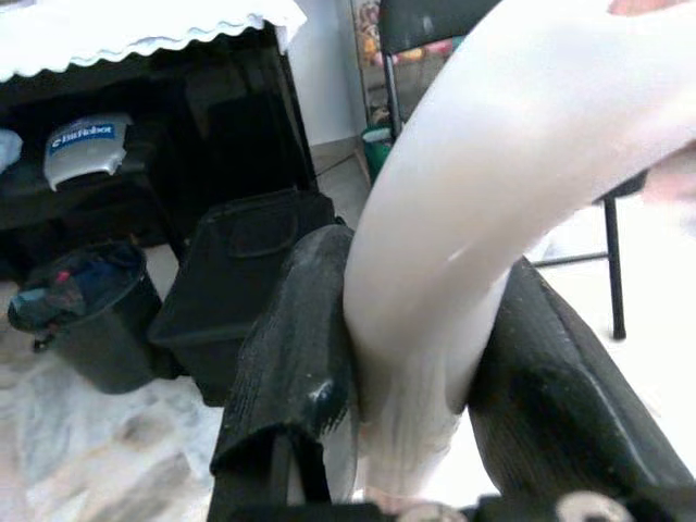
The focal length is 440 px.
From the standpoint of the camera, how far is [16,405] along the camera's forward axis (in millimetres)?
1060

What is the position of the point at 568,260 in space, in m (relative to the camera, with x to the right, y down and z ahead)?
(0.449, 0.012, 0.911)

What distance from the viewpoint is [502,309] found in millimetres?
65

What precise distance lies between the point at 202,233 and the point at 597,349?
1095 mm

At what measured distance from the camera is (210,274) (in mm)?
950

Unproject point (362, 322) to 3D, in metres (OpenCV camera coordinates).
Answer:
(0.002, 0.009, 0.062)

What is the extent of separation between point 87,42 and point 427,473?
39.73 inches

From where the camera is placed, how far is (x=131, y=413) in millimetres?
991

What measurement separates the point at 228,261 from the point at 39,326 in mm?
388

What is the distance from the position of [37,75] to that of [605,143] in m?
1.076

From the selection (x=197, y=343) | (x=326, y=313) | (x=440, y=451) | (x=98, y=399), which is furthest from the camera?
(x=98, y=399)

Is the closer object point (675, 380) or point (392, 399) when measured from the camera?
point (392, 399)

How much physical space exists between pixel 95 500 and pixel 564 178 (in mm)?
1077

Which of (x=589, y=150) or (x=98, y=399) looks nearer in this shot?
(x=589, y=150)

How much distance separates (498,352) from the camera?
0.062 m

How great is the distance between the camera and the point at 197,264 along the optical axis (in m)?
0.985

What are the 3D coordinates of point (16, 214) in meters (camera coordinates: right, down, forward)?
(-0.721, -0.086, 0.947)

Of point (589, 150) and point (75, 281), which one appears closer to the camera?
point (589, 150)

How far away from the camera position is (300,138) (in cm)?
115.5

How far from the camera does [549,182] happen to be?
65 millimetres

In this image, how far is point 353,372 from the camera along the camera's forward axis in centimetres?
6.2

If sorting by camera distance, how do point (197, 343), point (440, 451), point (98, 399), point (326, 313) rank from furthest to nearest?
point (98, 399)
point (197, 343)
point (440, 451)
point (326, 313)
